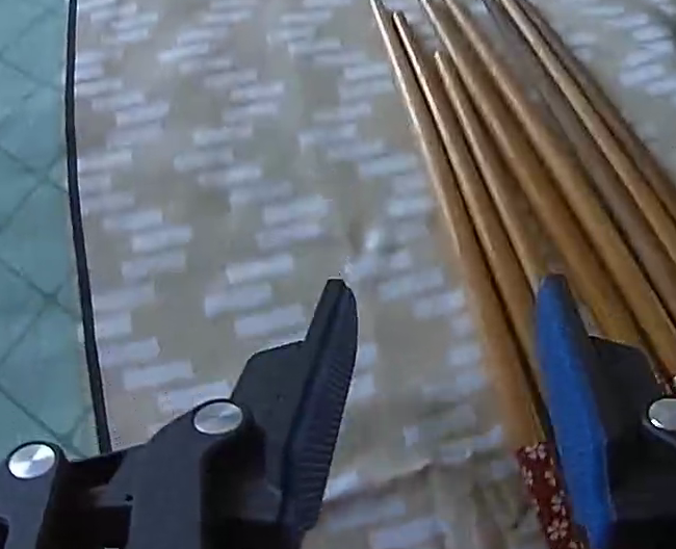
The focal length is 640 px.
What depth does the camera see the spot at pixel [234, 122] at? approx. 6.9 in
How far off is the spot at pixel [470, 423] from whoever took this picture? approx. 5.4 in
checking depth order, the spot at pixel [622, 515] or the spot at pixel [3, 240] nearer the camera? the spot at pixel [622, 515]
